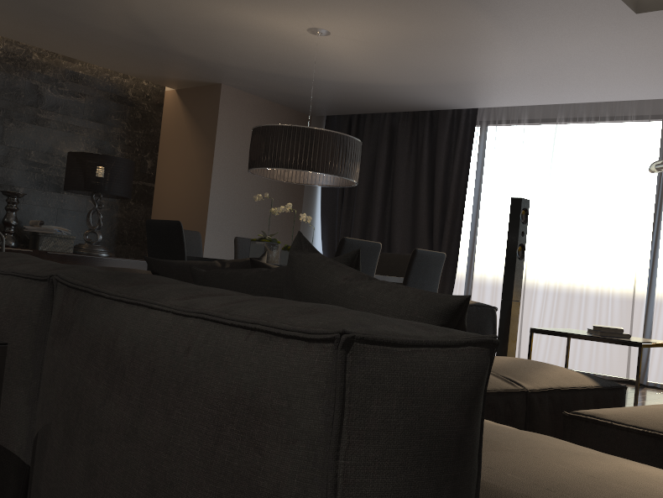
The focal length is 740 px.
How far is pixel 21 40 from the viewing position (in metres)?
6.93

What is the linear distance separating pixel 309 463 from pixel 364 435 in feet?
0.23

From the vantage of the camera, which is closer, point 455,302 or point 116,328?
point 455,302

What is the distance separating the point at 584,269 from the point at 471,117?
1.98 meters

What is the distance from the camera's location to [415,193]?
311 inches

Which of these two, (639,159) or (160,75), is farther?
(160,75)

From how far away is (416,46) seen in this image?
5548 mm

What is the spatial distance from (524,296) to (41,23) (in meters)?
4.85

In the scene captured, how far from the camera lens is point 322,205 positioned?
8704 mm

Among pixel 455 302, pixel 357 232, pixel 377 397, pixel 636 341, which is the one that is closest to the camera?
pixel 377 397

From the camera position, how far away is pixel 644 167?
256 inches

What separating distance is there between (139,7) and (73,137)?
7.80 feet

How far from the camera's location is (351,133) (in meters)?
8.43

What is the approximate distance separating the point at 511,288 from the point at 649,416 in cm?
193

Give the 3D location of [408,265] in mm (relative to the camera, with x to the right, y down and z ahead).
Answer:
(518, 113, 4941)

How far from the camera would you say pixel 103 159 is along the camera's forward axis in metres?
7.13

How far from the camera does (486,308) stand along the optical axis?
3.68 meters

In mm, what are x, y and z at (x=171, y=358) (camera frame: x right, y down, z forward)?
(-234, 162, 1130)

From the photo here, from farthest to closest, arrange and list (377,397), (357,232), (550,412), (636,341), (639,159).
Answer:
(357,232) > (639,159) > (636,341) > (550,412) > (377,397)

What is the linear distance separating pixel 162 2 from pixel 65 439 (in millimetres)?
4553

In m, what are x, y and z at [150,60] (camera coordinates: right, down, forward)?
(-1.62, -1.71, 7.03)

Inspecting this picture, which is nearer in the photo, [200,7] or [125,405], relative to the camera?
[125,405]

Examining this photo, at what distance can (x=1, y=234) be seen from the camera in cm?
469
